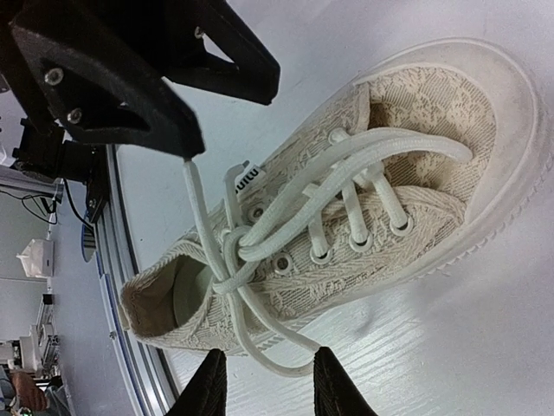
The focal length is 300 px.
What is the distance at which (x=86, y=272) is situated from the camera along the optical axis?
0.434 metres

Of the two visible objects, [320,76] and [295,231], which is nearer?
[295,231]

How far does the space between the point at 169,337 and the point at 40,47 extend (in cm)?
13.7

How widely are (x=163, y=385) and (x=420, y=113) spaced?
0.311 meters

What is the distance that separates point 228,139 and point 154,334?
16.3cm

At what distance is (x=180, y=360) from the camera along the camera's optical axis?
0.249 meters

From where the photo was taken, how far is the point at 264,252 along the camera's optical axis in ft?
0.339

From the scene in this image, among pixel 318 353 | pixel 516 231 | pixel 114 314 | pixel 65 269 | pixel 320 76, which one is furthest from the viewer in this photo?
pixel 65 269

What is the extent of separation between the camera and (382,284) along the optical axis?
0.348 feet

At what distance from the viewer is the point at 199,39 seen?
0.120m

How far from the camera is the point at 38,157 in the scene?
1.087 ft

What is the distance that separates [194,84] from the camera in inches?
4.90

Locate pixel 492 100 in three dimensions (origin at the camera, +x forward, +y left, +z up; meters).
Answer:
(0.080, -0.078, 0.038)

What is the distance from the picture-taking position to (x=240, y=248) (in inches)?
4.35

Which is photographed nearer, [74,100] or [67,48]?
[67,48]

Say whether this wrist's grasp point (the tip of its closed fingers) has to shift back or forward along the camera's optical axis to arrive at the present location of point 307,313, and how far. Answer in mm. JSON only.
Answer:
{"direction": "forward", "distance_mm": 23}

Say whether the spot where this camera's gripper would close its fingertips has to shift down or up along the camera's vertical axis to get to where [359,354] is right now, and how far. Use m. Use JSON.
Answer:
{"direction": "down", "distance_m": 0.030}

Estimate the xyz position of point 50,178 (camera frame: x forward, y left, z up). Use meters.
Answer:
(0.363, 0.331, 0.046)

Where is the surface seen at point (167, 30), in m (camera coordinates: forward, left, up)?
(0.108, 0.045, 0.077)

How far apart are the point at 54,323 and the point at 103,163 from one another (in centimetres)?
52.7

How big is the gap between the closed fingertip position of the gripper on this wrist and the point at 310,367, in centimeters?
6.7

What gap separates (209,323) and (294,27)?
228 mm

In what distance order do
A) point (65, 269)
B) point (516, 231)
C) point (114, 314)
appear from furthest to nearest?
point (65, 269), point (114, 314), point (516, 231)

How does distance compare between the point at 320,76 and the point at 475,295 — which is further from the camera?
the point at 320,76

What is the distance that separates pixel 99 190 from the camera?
0.391 m

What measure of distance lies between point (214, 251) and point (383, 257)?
0.207 feet

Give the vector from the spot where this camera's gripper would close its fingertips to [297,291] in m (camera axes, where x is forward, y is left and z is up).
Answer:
(0.019, -0.008, 0.019)
